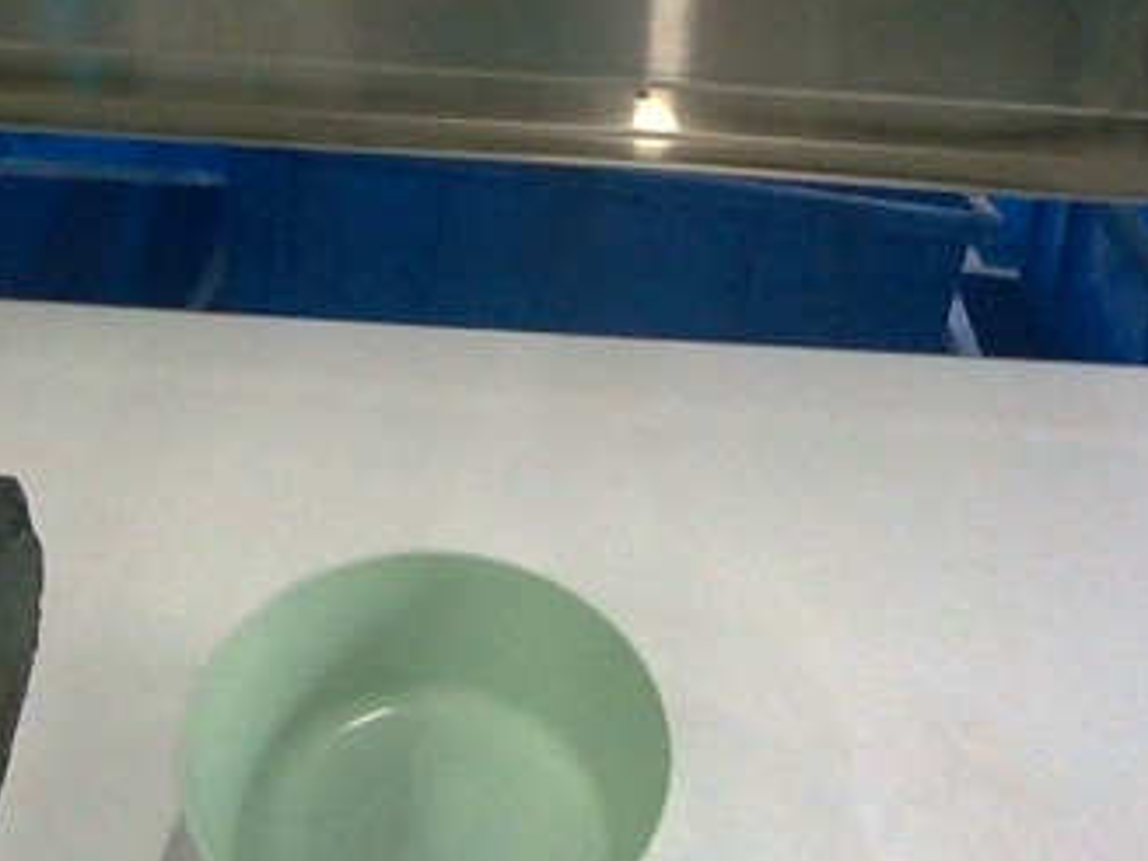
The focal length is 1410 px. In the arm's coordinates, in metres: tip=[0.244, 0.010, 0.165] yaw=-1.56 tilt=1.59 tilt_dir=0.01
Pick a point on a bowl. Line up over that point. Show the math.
Bowl: at (432, 778)
Where the gripper would land: below the image
Offset right in the image ≈ -0.024 m
Offset up in the image ≈ 0.185 m
Image right, in the arm's axes = (cos(yaw), sin(yaw)) = (cos(-1.56), sin(-1.56)) = (0.011, -1.000)
Image up, in the arm's axes = (-sin(yaw), cos(yaw)) = (1.000, 0.011)
Move = offset right · image right + offset up · image up = -0.024 · (0.011, -1.000) + 0.185 · (1.000, 0.011) = (0.185, 0.026) m
Goal = tip + move = (0.244, 0.010) + (0.185, 0.026) = (0.429, 0.036) m
Distance to move = √(0.185² + 0.026²) = 0.187 m
Lined up before the move (within 0.02 m)? 0.187 ≥ 0.02, so no
